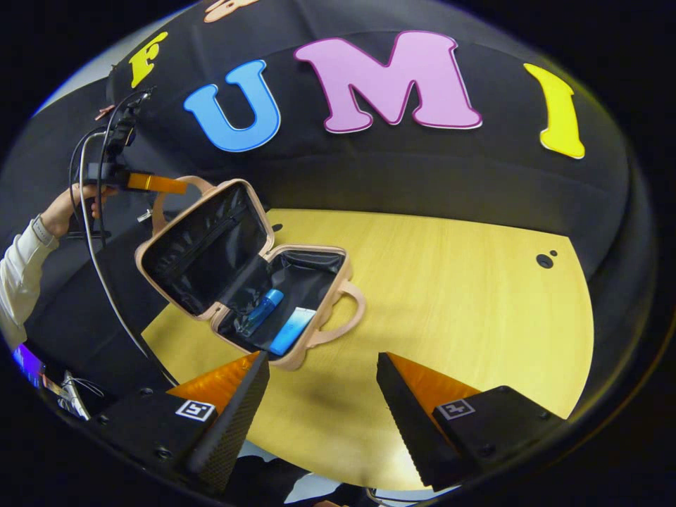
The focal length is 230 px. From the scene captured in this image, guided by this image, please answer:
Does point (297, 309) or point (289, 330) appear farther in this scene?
point (297, 309)

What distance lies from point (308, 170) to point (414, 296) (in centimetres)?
46.7

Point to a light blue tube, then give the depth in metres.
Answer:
(292, 329), 0.422 metres

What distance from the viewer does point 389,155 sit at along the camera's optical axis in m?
0.483

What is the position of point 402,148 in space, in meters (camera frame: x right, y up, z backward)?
(0.155, 0.276, -0.456)

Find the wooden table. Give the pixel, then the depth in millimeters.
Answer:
(463, 303), 395 millimeters

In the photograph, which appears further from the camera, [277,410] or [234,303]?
[234,303]

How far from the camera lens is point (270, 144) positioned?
533 millimetres

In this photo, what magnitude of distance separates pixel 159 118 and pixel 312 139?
0.511 m

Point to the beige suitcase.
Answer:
(326, 336)

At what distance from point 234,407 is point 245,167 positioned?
727 mm

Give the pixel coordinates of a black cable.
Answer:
[96,260]

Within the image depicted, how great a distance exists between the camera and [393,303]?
444 mm

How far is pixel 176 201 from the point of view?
0.616 metres

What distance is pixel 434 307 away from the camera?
1.346 feet

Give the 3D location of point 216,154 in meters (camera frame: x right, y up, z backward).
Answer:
(-0.373, 0.361, -0.566)

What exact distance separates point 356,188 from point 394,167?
13.9 centimetres

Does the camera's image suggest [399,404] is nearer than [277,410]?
Yes

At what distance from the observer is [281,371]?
0.366 m

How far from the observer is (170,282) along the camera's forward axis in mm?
327

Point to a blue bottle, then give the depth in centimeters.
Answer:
(263, 308), 47.4 centimeters

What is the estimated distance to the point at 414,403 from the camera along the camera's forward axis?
77 mm
